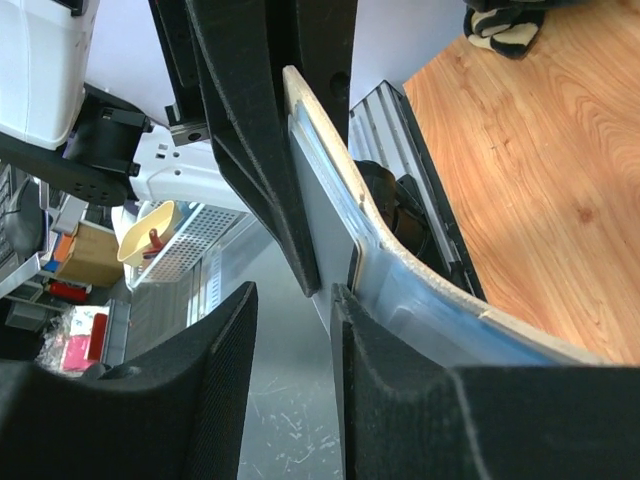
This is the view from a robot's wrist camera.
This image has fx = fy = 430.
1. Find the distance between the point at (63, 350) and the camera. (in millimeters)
Roughly 3236 mm from the viewpoint.
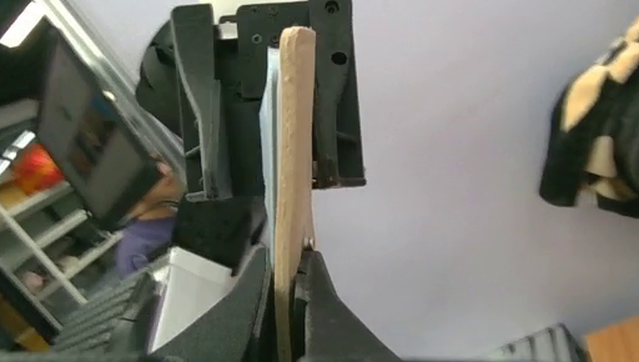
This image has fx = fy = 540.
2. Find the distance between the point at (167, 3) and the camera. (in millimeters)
Roughly 698 mm from the viewpoint.
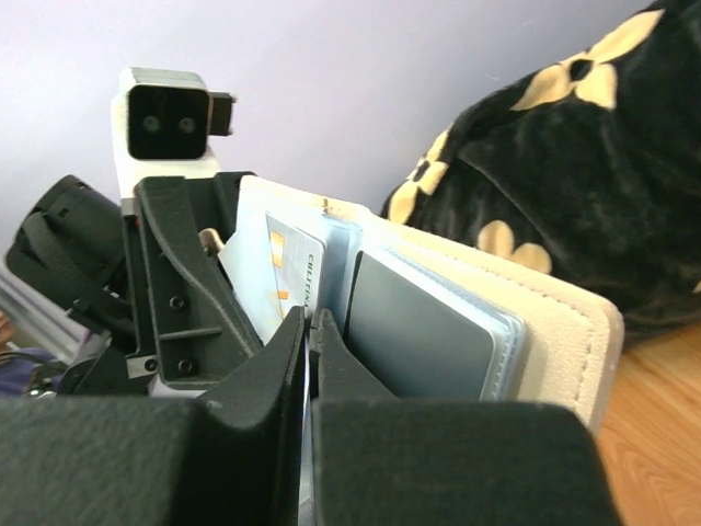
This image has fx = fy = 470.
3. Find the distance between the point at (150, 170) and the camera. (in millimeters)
Roughly 242 mm from the viewpoint.
